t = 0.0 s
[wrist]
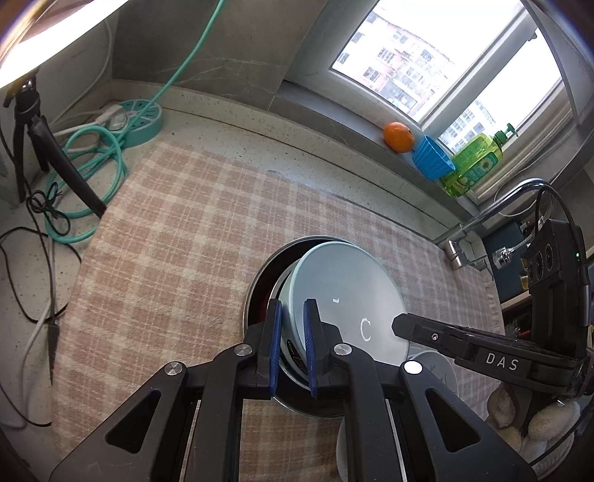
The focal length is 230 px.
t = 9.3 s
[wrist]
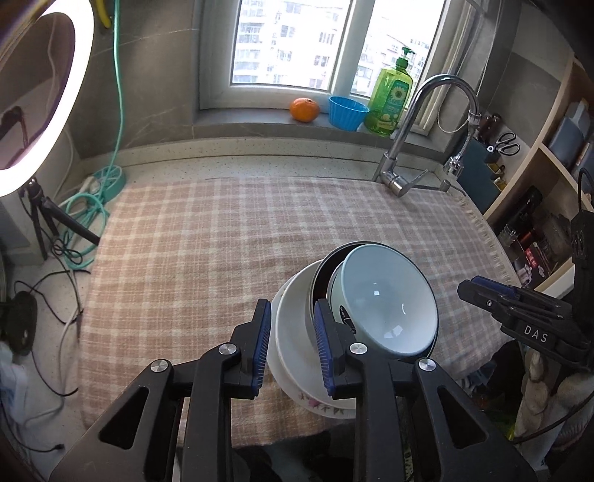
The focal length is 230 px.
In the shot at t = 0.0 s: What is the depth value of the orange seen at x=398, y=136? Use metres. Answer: 0.401
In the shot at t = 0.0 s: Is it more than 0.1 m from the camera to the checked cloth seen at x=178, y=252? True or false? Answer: True
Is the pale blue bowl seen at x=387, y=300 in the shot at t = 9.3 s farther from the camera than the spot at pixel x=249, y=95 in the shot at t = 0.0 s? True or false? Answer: False
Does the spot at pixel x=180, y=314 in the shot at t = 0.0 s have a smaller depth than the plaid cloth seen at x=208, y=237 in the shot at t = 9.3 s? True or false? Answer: True
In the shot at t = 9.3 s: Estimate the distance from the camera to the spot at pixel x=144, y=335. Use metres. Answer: 0.229
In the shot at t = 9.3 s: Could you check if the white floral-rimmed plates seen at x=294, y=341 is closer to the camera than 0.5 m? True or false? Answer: True
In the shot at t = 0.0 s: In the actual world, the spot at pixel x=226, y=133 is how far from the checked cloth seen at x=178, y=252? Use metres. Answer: 0.264
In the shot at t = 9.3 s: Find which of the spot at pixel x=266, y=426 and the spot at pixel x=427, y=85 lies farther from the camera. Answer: spot at pixel x=427, y=85
